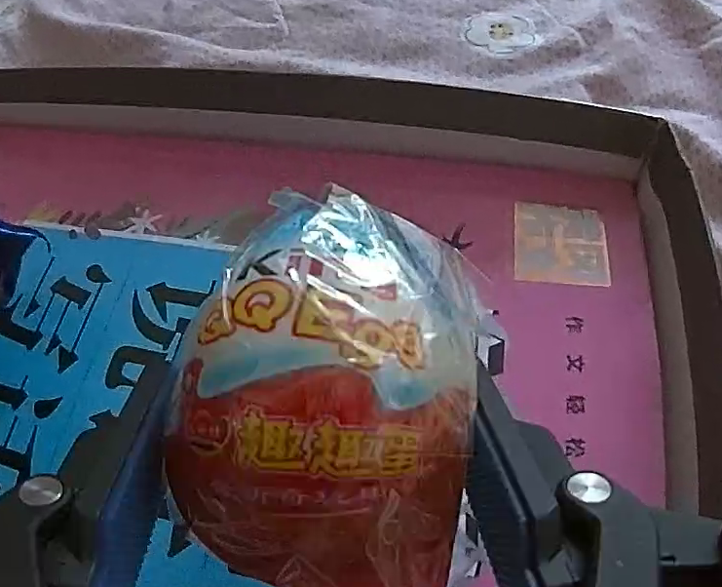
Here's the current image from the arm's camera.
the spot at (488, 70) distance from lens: 23.3 centimetres
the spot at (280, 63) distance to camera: 23.6 centimetres
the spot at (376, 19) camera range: 25.2 centimetres
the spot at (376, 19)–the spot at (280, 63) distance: 5.2 centimetres
